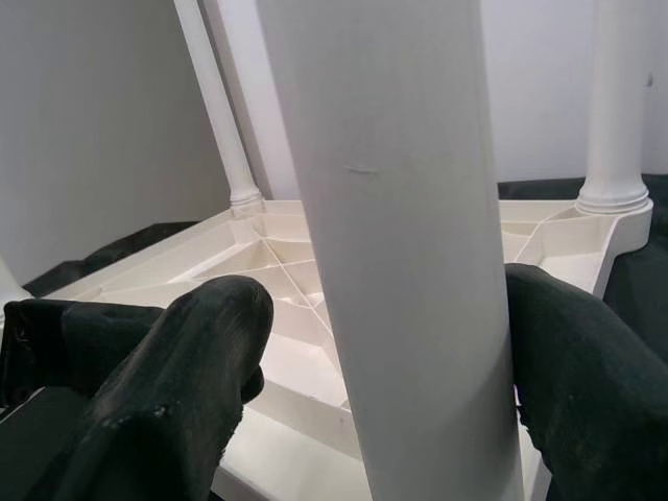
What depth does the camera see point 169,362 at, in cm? about 6 cm
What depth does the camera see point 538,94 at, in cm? about 47 cm
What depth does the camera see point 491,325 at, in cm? about 7 cm
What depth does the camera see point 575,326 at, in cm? about 7 cm
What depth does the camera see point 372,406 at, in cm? about 8 cm
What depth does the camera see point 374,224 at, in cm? about 7 cm
